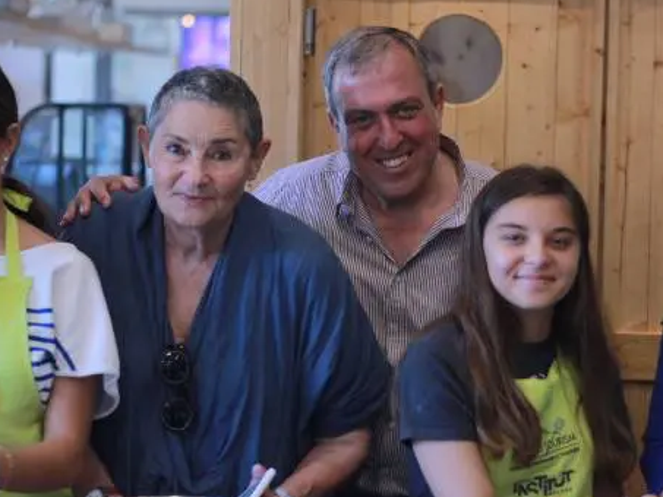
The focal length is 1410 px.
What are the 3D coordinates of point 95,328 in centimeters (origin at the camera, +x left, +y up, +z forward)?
(33, -11, 199)

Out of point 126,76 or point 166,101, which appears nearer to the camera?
point 166,101

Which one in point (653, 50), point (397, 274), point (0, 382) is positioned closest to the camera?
point (0, 382)

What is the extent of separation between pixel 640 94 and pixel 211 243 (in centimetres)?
199

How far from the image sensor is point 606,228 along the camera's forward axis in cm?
386

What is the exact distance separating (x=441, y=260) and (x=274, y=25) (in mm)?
1308

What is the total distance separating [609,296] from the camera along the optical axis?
3.87m

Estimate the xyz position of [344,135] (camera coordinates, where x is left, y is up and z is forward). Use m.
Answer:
(-0.02, 0.21, 2.58)

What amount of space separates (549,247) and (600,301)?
162 millimetres

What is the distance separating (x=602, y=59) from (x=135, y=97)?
128 centimetres

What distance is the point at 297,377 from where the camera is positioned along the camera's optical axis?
218 centimetres

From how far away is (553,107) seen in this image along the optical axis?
12.6 feet

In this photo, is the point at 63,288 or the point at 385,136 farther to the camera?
the point at 385,136

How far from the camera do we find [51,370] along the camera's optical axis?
6.47 feet

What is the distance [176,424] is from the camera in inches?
83.4

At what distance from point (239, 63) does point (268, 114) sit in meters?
0.16

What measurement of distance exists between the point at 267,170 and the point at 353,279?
119cm

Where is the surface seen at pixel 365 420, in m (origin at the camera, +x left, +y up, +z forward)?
(-0.05, -0.27, 2.21)

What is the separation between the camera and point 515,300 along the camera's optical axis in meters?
2.04

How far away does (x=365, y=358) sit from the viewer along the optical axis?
2208 millimetres

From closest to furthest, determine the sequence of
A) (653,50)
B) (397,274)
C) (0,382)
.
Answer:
(0,382) < (397,274) < (653,50)

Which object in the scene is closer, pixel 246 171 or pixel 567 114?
pixel 246 171

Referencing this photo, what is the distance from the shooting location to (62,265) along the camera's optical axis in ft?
6.61
